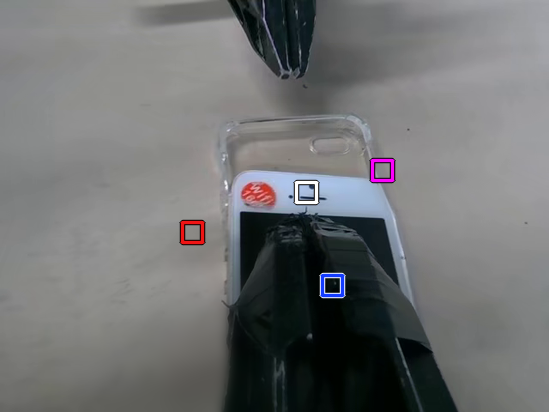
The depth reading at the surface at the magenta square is 13.1 cm.
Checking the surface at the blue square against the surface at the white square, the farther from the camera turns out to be the surface at the white square.
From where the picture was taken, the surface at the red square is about 11.3 cm away.
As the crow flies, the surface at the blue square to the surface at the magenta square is 8.1 cm.
